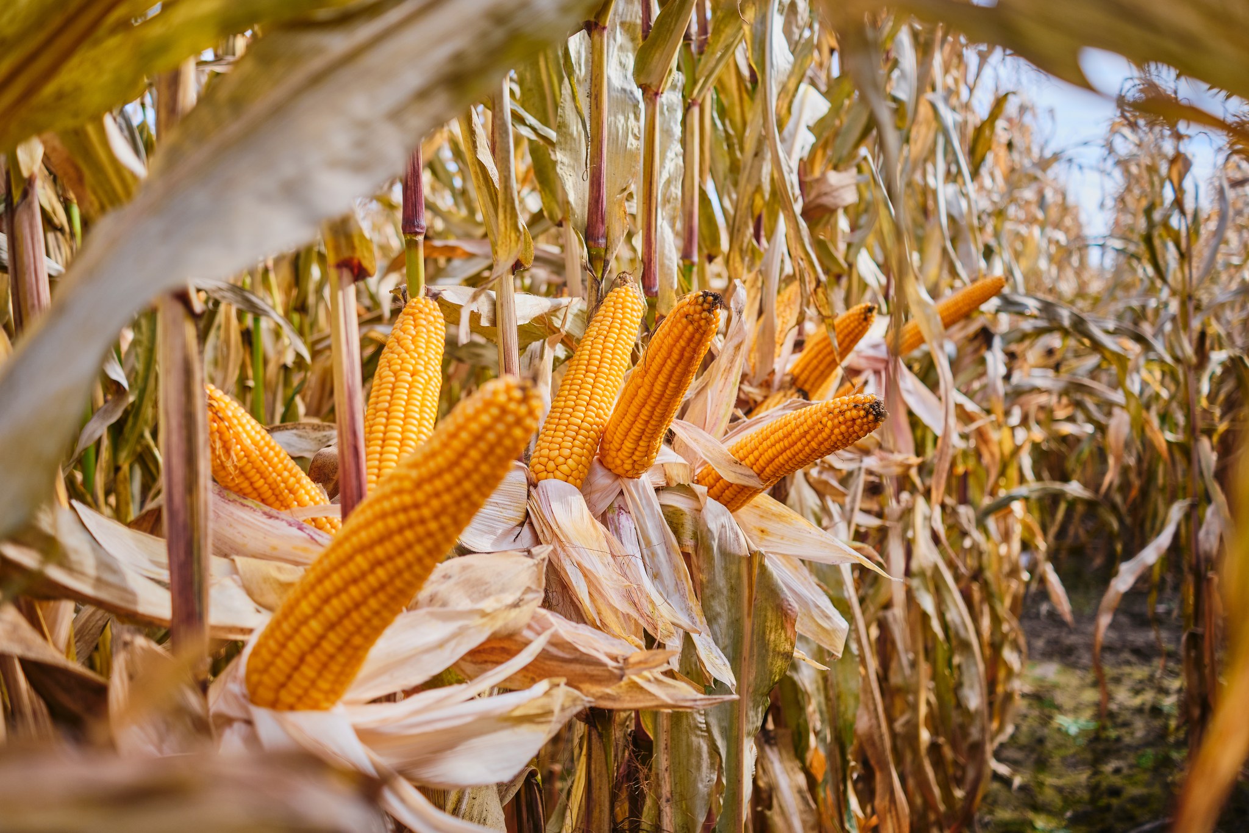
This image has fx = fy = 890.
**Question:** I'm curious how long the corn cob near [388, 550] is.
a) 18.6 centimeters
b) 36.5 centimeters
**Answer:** a

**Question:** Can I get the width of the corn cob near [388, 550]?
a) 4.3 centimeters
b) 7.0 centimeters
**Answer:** a

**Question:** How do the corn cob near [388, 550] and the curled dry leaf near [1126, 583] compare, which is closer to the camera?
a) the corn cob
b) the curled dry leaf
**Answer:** a

